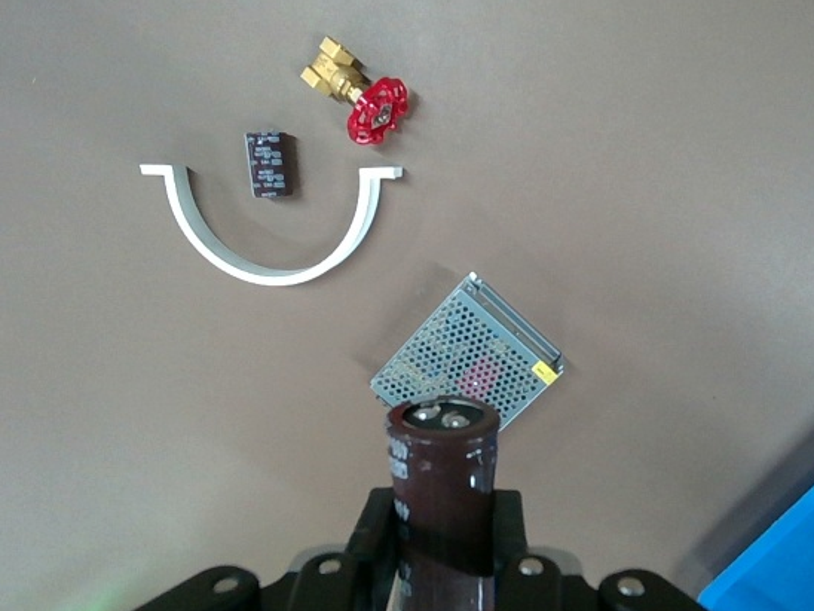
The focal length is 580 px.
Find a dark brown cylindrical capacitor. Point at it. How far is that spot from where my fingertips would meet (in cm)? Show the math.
Where the fingertips would meet: at (443, 542), depth ≈ 16.4 cm
Dark brown cylindrical capacitor: at (440, 476), depth ≈ 13.7 cm
Forward = object depth − fingertip depth = 13.7 − 16.4 = -2.7 cm
Right of the fingertips ≈ 0.1 cm
Down from the fingertips ≈ -2.6 cm
Straight-line distance = √(forward² + right² + down²) = √((-2.7)² + 0.1² + (-2.6)²) = 3.7 cm
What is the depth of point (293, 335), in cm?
48.4
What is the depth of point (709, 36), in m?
0.387
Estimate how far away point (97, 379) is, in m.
0.517
